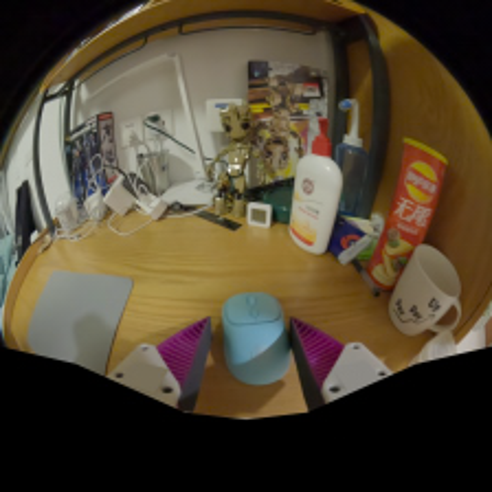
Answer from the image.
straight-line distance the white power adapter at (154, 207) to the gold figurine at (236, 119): 9.7 in.
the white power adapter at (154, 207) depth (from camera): 14.3 in.
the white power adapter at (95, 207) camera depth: 15.0 in.
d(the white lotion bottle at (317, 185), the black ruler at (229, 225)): 7.3 in.
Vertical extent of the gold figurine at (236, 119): 8.5 in.
